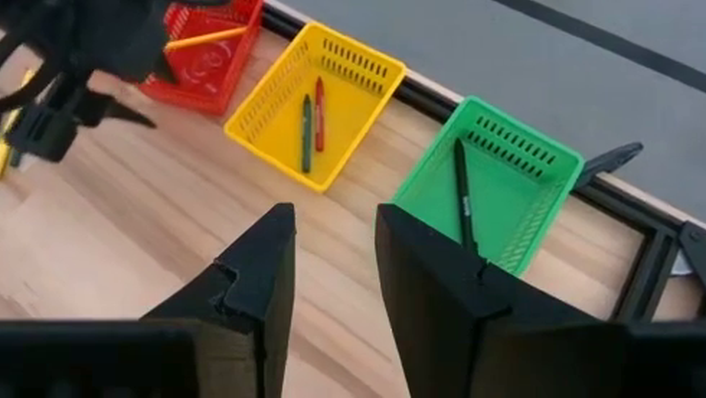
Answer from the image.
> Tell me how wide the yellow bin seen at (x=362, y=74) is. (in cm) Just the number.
12
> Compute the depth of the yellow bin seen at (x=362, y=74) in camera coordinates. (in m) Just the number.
0.49
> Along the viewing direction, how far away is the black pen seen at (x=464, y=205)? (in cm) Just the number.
43
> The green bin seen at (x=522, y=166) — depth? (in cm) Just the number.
44
